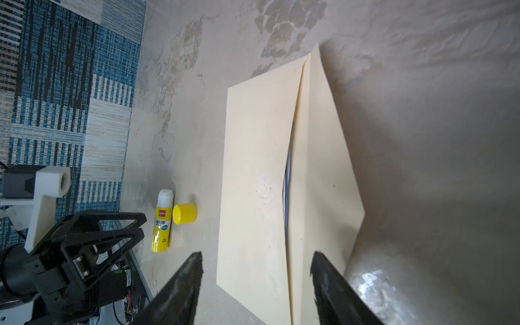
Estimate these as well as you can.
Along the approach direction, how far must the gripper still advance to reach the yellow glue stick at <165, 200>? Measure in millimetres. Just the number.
184
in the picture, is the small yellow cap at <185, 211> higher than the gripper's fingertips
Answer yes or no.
yes
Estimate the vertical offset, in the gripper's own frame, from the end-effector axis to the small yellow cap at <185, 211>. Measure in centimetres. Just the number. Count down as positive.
8.3
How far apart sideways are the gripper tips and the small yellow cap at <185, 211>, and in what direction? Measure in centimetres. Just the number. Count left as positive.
9.6
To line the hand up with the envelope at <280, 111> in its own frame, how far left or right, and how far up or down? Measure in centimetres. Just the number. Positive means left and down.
[-2.4, -5.0]
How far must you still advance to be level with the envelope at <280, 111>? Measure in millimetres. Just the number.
108
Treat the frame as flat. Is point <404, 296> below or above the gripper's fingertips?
below
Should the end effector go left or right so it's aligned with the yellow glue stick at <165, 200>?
left
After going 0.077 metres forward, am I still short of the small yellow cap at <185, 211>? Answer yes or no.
yes
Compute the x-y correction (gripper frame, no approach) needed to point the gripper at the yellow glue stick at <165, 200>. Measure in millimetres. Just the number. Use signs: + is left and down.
[150, 105]
